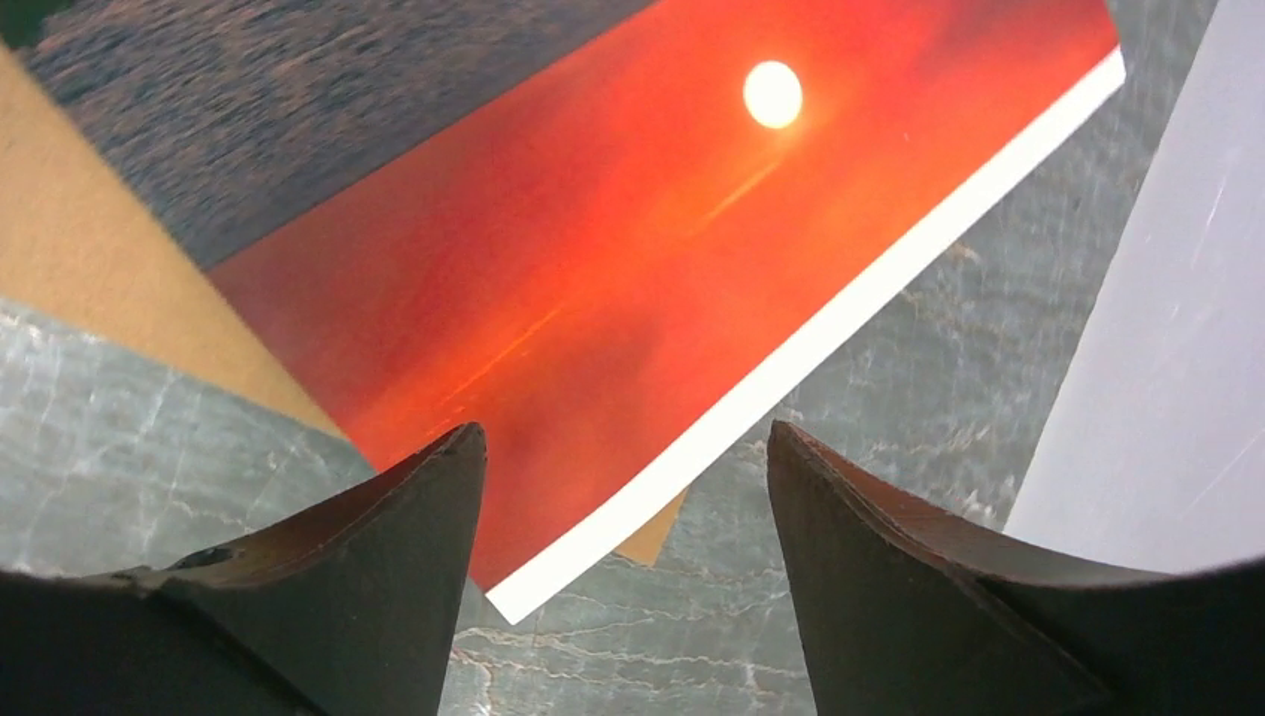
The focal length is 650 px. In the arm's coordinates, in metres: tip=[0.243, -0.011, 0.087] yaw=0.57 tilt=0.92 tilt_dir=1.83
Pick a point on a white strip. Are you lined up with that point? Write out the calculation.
White strip: at (551, 570)
Going straight down, the gripper lands at: (542, 404)
Gap right in the picture: about 0.004 m
Gap up in the picture: about -0.059 m
Picture right, in the arm's axes = (cos(yaw), sin(yaw)) = (cos(0.57), sin(0.57)) = (0.842, 0.540)
Picture up, in the arm's axes = (-sin(yaw), cos(yaw)) = (-0.540, 0.842)
Move = gap right * picture right + gap up * picture up = 0.004 * (0.842, 0.540) + (-0.059) * (-0.540, 0.842) = (0.035, -0.048) m
Goal = tip + move = (0.243, -0.011) + (0.035, -0.048) = (0.278, -0.059) m
Length of the move = sqrt(0.035^2 + (-0.048)^2) = 0.059 m
Lined up (within 0.02 m)? 0.059 >= 0.02, so no
